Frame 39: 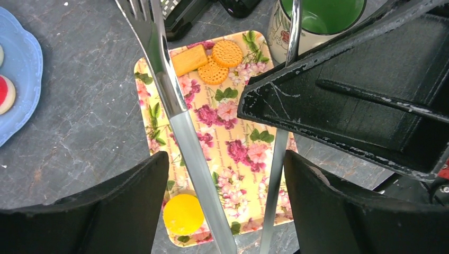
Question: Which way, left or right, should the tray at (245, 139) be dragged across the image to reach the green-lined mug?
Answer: right

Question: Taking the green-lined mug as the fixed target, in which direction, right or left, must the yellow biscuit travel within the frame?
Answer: right

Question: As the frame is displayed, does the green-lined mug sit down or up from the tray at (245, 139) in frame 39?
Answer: up

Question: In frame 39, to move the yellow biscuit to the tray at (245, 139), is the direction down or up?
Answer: down

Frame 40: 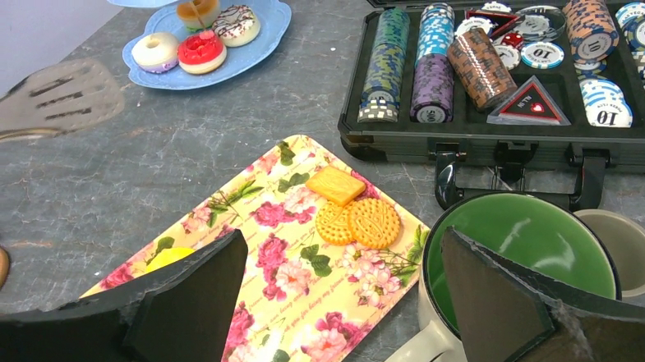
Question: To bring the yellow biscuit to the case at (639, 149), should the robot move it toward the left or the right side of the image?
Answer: right

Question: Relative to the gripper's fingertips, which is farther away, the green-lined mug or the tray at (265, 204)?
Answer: tray

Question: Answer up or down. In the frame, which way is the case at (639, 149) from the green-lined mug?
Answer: up

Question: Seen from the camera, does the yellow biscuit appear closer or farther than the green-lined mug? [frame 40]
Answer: farther

